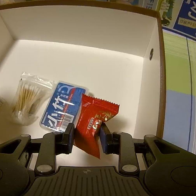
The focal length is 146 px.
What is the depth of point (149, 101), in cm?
17.5
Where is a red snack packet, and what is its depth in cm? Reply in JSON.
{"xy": [97, 122], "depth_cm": 13.5}
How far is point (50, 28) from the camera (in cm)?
27.8
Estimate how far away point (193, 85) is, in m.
0.25
